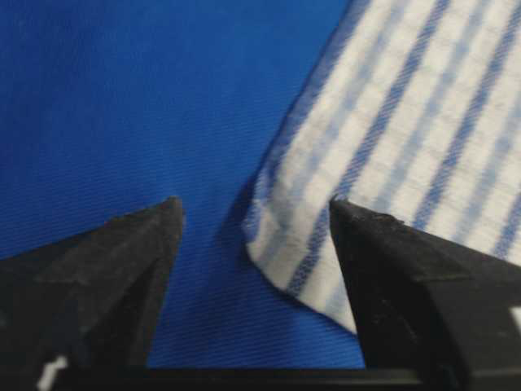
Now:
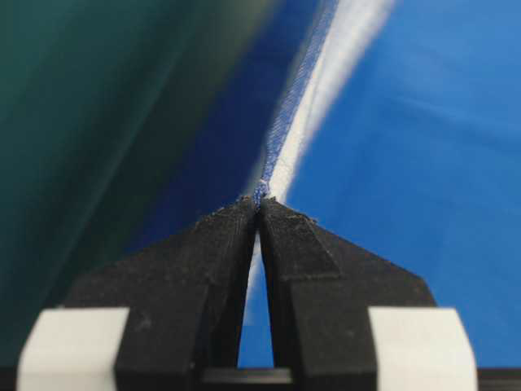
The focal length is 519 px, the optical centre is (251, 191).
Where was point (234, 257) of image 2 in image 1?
on the gripper
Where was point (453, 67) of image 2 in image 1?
out of view
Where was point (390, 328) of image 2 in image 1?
on the gripper
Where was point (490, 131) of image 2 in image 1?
out of view
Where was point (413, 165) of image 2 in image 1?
out of view
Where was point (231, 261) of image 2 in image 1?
on the gripper
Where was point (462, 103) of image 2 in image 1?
out of view
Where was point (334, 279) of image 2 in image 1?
on the gripper
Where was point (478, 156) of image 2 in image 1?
out of view
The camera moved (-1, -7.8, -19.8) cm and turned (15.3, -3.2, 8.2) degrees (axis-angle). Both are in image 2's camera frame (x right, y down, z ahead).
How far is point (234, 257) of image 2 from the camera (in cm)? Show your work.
Same point in image 1: it moves with the camera, so can't triangulate
Depth by eye ≈ 11.5 cm
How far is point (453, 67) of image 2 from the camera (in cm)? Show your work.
Same point in image 1: out of view, so can't triangulate
Depth by eye ≈ 44.7 cm
